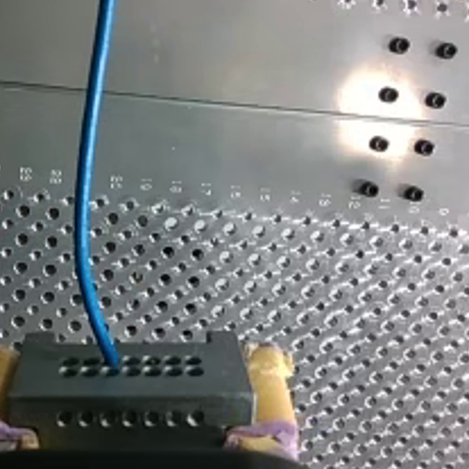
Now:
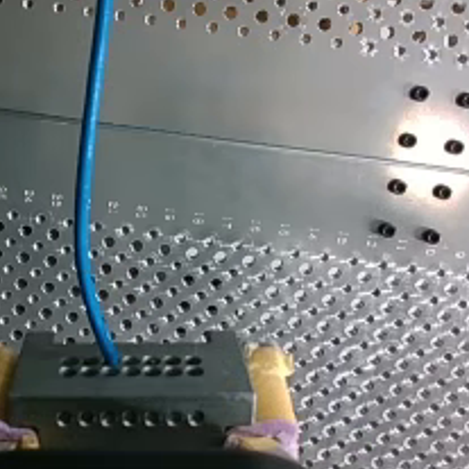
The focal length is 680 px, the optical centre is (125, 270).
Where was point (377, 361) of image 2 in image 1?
[362, 324]
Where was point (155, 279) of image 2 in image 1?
[133, 253]
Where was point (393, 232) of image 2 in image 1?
[375, 191]
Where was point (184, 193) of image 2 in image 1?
[160, 161]
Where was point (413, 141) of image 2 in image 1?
[394, 96]
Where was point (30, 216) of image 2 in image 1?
out of view
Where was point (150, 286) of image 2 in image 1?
[129, 260]
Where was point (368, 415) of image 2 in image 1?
[354, 379]
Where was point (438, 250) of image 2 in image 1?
[421, 207]
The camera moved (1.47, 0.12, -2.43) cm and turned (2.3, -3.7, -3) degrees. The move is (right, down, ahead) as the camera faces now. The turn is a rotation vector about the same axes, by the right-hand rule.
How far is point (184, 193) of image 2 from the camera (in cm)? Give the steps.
In image 1: (160, 161)
Lens distortion: small
With the camera's turn undone = (160, 161) rotated by (-2.3, 3.7, 3) degrees = (209, 191)
Shift in x = 209 − 184 = 25 px
Pixels from centre = 209 − 125 = 84 px
Depth = (focal length × move right − pixels from centre × move ahead) ÷ shift = (680 × 1.47 − 84 × (-2.43)) ÷ 25 = (999.6 − (-204.12)) ÷ 25 = 1203.72 ÷ 25 = 48.1 cm
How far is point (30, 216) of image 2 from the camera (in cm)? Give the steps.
In image 1: out of view, so can't triangulate
Depth by eye ≈ 48.7 cm
